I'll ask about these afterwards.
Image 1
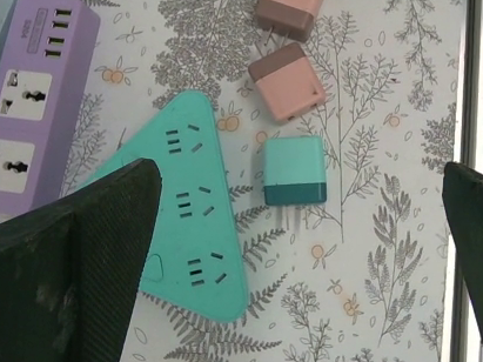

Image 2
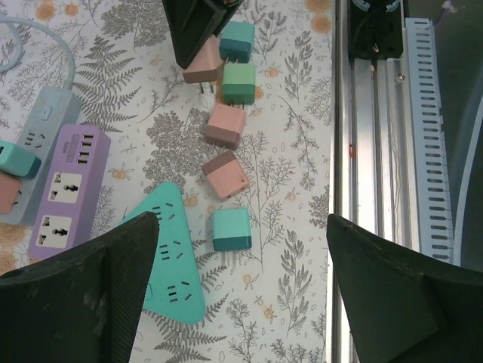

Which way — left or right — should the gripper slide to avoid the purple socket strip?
right

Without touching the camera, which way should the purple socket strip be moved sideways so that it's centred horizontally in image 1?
right

